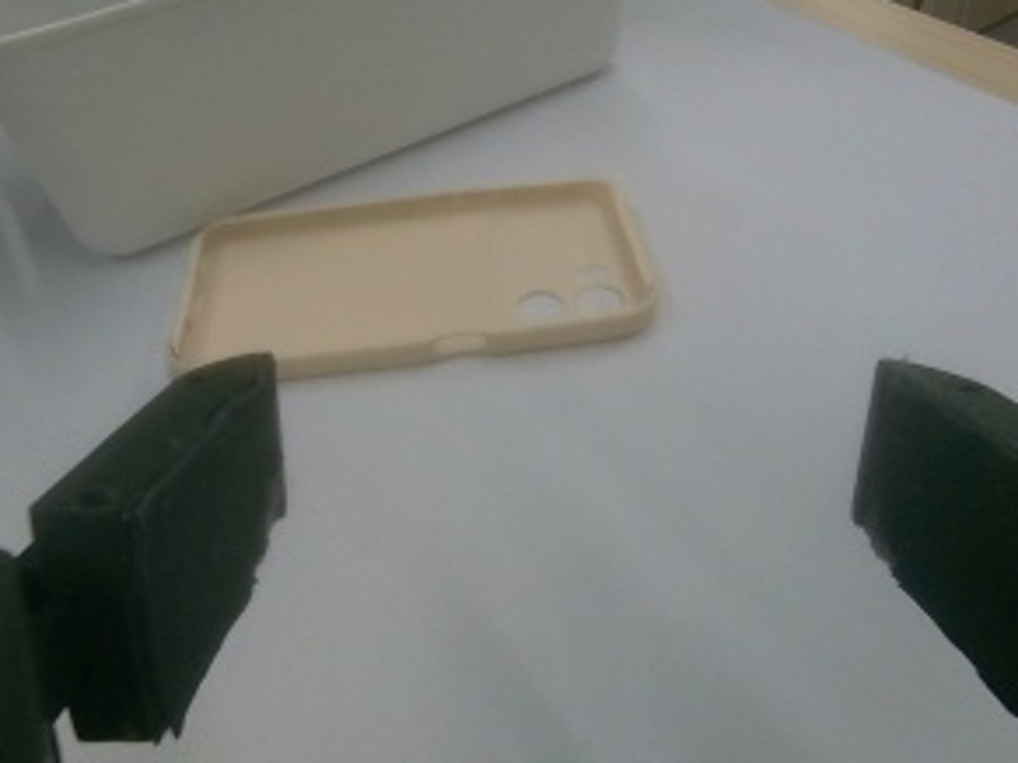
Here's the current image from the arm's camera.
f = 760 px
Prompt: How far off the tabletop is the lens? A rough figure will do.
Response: The camera is at 19 centimetres.

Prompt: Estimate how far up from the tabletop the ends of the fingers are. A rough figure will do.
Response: The drop is 11 centimetres.

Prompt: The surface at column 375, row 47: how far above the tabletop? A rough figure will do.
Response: Its height is 5 centimetres.

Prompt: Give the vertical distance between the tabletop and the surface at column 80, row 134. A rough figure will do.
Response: Its height is 6 centimetres.

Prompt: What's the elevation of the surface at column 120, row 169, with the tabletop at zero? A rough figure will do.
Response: Its height is 4 centimetres.

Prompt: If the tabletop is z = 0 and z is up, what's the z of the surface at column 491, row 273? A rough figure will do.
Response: It's 0 centimetres up.

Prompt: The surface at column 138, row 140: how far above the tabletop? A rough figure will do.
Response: It's 5 centimetres up.

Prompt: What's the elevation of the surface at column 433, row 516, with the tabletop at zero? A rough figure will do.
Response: It's 0 centimetres up.

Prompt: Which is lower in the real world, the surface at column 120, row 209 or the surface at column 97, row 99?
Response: The surface at column 120, row 209 is lower.

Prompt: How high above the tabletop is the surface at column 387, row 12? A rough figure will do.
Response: It's 7 centimetres up.

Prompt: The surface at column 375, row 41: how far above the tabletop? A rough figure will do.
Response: Its height is 6 centimetres.

